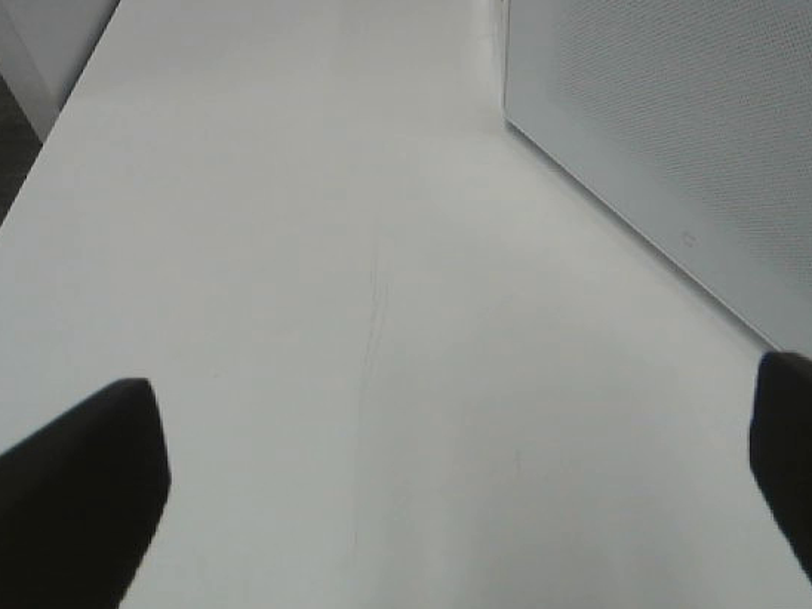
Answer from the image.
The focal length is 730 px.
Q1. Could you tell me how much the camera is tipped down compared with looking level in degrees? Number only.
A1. 54

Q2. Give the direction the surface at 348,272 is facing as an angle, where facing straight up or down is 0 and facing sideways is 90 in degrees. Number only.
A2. 0

